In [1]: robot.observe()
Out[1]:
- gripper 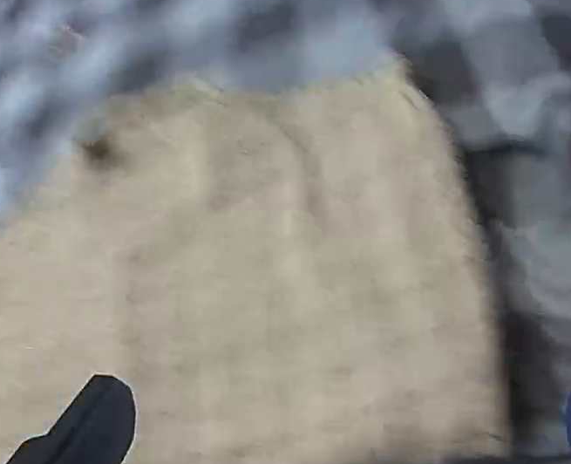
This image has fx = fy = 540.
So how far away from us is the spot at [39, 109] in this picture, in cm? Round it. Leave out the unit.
52
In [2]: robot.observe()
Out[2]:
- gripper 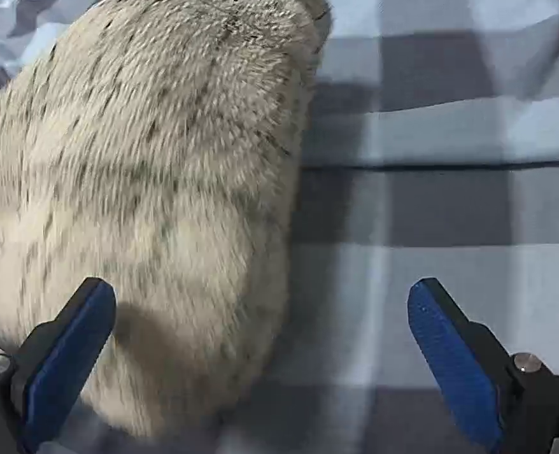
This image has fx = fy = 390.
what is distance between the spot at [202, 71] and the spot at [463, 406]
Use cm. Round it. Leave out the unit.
14
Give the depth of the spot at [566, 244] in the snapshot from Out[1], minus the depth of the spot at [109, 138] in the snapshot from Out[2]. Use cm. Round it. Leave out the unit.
18
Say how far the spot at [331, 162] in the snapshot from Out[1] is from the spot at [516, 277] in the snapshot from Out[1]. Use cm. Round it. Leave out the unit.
15
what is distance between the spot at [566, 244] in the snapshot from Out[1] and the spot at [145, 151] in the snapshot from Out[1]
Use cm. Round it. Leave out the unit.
33
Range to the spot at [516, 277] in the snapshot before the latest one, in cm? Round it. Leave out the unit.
31
